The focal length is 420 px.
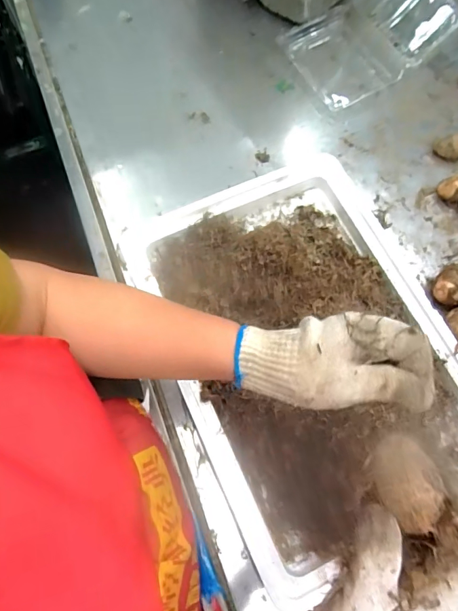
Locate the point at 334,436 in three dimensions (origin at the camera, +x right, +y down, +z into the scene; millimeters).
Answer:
(102, 126, 391)

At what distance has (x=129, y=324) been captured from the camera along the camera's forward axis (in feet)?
1.026

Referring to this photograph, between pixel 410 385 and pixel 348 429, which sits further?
pixel 348 429

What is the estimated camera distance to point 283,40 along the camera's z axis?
0.672 meters

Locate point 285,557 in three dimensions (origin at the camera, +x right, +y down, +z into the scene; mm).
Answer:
(58, 254, 413)

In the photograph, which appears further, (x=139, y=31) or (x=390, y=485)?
(x=139, y=31)

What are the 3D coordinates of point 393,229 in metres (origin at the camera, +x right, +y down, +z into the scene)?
(0.221, -0.101, 0.548)

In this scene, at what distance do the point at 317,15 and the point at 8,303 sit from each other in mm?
683

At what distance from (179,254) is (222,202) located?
86 mm

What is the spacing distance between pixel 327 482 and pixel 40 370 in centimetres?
29.2

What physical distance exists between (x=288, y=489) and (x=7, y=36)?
36.69 inches

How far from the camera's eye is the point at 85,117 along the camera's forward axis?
63.8cm

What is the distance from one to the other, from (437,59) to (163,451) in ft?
2.297

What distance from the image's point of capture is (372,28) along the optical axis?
2.265ft

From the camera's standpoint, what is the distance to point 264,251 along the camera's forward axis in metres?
0.468

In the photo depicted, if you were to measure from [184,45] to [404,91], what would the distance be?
1.153ft

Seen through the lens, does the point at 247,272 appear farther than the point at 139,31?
No

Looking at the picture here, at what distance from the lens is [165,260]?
0.508 metres

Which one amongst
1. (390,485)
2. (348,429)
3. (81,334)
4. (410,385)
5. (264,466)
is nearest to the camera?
(390,485)

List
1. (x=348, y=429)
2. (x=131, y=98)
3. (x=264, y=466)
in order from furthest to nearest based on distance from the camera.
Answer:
(x=131, y=98) → (x=264, y=466) → (x=348, y=429)

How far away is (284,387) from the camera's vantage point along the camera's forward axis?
0.955 feet

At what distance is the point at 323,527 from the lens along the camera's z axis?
40.0 centimetres

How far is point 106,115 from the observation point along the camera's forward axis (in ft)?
2.104
